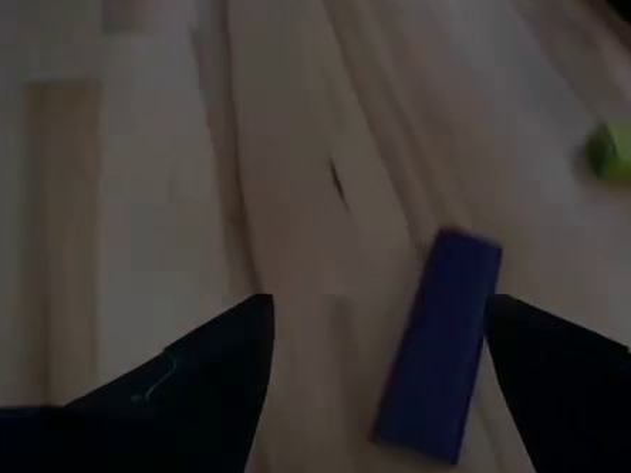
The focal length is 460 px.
Pick the farther one: the spot at pixel (x=67, y=127) or the spot at pixel (x=373, y=358). -> The spot at pixel (x=67, y=127).
Report the depth value at the spot at pixel (x=365, y=392). -> ~14.8 cm.
is the spot at pixel (x=265, y=422) more distant from the lens than the spot at pixel (x=356, y=0) -> Nope.
From where this photo was taken, how far away is the spot at pixel (x=472, y=337)? -> ~15.4 cm.
Depth to the spot at pixel (x=137, y=334), please. -> ~15.4 cm.
